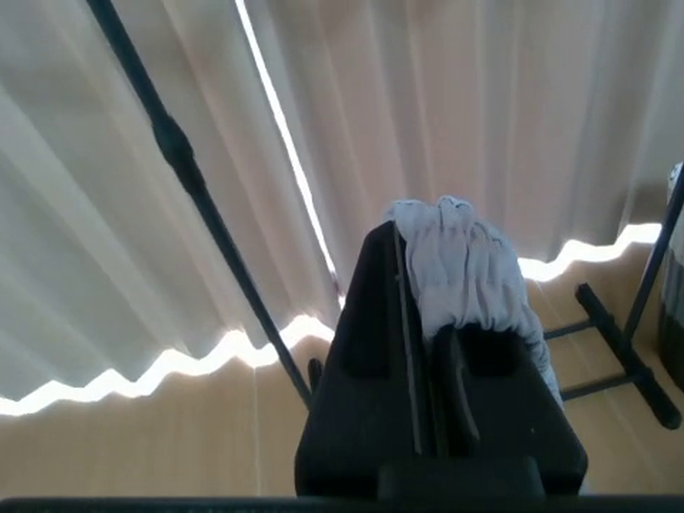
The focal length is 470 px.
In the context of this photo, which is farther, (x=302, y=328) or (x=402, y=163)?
(x=302, y=328)

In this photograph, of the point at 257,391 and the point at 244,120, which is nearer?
the point at 244,120

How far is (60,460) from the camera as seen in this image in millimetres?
1161

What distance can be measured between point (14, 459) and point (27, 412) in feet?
0.421

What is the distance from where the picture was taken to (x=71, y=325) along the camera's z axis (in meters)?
1.219

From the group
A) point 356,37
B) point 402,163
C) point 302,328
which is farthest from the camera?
point 302,328

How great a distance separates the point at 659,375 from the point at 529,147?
590mm

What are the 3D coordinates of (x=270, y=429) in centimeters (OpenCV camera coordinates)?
(-16.6, 40.4, 109.9)

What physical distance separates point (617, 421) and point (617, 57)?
0.760m

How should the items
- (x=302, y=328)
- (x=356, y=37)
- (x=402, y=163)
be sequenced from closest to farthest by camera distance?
(x=356, y=37)
(x=402, y=163)
(x=302, y=328)

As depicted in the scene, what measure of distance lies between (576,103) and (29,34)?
0.998 m

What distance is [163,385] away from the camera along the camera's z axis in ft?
4.092

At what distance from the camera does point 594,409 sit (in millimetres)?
987

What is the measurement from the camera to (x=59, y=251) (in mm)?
1059

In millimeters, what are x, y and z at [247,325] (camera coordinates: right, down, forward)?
(-253, 186, 1278)

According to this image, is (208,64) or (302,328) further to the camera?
(302,328)

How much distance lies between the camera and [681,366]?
931mm

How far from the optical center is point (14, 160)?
2.972ft

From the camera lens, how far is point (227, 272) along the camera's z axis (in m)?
1.156

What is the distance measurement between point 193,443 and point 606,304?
1.073m

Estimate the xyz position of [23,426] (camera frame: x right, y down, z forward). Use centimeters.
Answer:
(-81.7, 43.9, 125.3)

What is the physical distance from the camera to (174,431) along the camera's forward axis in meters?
1.149

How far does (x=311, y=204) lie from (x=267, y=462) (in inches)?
23.00
